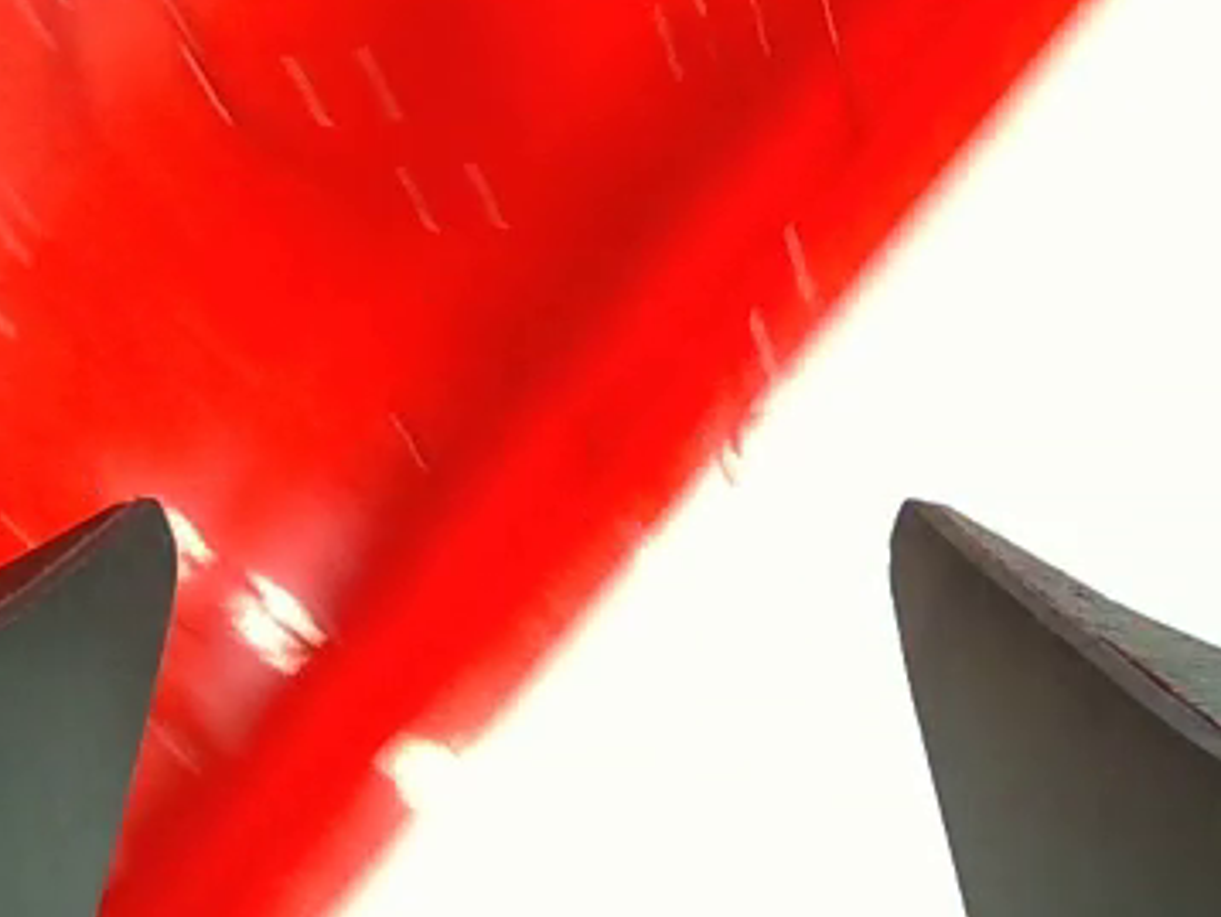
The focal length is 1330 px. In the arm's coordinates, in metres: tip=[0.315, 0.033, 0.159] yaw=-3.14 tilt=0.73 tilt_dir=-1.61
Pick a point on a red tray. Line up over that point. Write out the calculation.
Red tray: at (301, 42)
Where the gripper would land: (470, 376)
Gap right in the image ≈ -0.034 m
Gap up in the image ≈ 0.069 m
Image right, in the arm's axes = (cos(yaw), sin(yaw)) = (cos(-3.14), sin(-3.14)) = (-1.000, -0.002)
Image up, in the arm's axes = (-sin(yaw), cos(yaw)) = (0.002, -1.000)
Move = gap right × image right + gap up × image up = -0.034 × (-1.000, -0.002) + 0.069 × (0.002, -1.000) = (0.034, -0.069) m
New position = tip + move = (0.315, 0.033) + (0.034, -0.069) = (0.349, -0.036) m
Distance to move = √(0.034² + (-0.069)²) = 0.077 m
Lined up already (within 0.02 m)? 0.077 ≥ 0.02, so no
